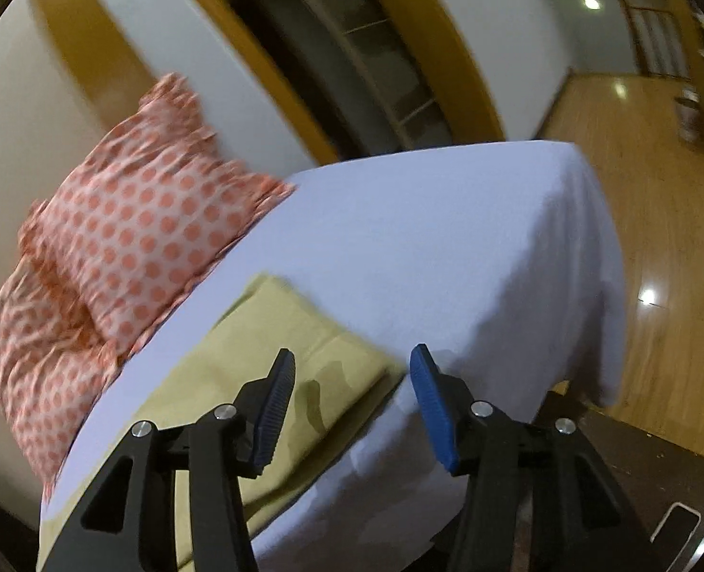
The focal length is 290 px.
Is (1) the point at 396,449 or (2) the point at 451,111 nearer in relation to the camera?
(1) the point at 396,449

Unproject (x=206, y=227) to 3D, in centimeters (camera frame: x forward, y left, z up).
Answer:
(40.7, 22.3, 8.9)

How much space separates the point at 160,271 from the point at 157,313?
7.0cm

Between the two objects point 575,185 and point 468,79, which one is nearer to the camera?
point 575,185

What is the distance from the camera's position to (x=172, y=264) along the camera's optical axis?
388 millimetres

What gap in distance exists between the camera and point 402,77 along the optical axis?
108.4 cm

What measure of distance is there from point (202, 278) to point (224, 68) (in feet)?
1.648

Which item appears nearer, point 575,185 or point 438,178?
point 575,185

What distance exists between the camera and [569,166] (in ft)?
0.457

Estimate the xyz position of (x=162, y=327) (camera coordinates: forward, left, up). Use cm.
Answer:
(37.8, 28.9, -6.5)

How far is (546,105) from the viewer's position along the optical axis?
1.154 meters

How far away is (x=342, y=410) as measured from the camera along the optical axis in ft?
0.369

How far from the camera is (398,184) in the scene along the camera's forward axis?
251 mm

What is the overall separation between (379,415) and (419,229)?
0.121m

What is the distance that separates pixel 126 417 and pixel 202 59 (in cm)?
71.3

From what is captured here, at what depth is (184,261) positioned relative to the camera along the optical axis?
0.398 meters

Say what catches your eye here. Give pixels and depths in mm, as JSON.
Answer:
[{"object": "bed", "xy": [401, 236], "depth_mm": 191}]

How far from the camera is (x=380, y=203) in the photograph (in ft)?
0.810
